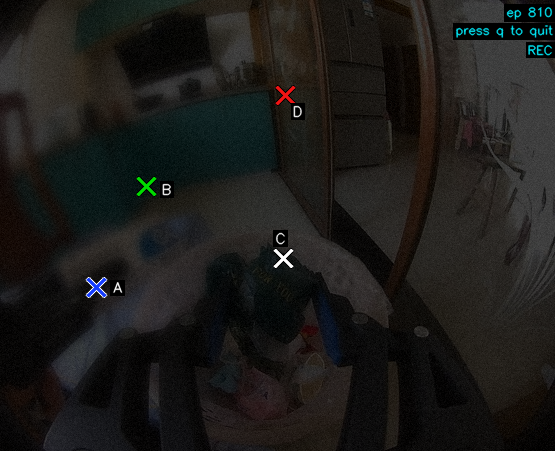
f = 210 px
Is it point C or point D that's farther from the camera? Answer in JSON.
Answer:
{"value": "point D"}
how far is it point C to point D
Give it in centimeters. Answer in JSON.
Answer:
{"value_cm": 138.8}
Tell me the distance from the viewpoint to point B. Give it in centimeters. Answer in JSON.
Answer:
{"value_cm": 168.2}
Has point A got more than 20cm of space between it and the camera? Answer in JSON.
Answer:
{"value": false}
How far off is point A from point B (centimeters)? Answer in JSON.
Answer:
{"value_cm": 193.7}
